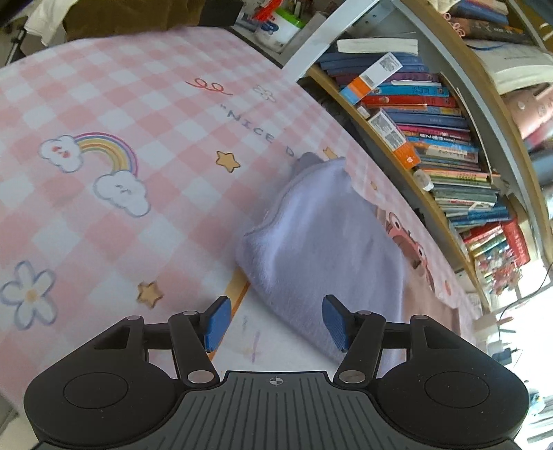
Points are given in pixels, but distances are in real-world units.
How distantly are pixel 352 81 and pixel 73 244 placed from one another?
53.5cm

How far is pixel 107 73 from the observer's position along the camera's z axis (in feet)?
0.596

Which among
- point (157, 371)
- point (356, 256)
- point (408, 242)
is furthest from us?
point (408, 242)

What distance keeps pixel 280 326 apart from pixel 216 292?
0.179 ft

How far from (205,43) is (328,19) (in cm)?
23.4

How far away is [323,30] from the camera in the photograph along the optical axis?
14.45 inches

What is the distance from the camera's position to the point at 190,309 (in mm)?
151

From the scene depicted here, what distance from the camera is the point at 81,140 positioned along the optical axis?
0.143m

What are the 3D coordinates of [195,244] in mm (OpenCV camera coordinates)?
(-57, 4, 174)

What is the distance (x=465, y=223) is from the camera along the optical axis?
58.3 centimetres

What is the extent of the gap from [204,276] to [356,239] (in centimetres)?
15.1

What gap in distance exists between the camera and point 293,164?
298mm

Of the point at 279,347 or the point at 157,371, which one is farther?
the point at 279,347

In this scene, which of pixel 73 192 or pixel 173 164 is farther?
pixel 173 164

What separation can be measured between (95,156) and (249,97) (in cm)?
23.2

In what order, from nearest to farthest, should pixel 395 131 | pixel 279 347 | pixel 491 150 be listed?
pixel 279 347, pixel 395 131, pixel 491 150

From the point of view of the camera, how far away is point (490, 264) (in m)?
0.571

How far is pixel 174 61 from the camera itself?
0.834 feet

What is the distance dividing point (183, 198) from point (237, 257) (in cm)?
6.1

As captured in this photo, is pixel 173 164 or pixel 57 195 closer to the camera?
pixel 57 195

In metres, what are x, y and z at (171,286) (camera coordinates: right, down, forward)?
(-0.066, 0.030, 0.149)

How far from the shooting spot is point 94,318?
0.363ft

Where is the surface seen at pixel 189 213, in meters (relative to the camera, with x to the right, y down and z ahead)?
(-0.064, -0.018, 0.181)
